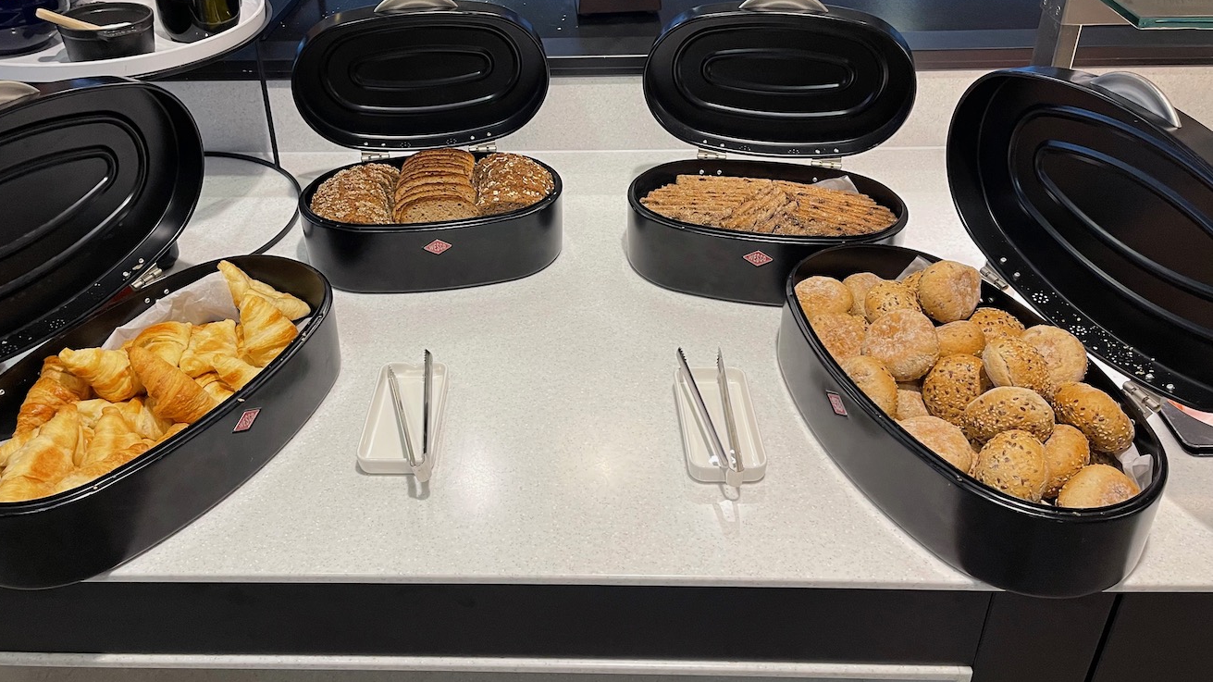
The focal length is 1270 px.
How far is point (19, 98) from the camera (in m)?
1.33
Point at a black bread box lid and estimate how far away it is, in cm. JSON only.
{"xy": [780, 79], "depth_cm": 171.9}
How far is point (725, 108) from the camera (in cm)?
174.1
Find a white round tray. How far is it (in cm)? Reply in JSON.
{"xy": [118, 68], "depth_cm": 145.8}
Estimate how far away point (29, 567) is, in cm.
120.8
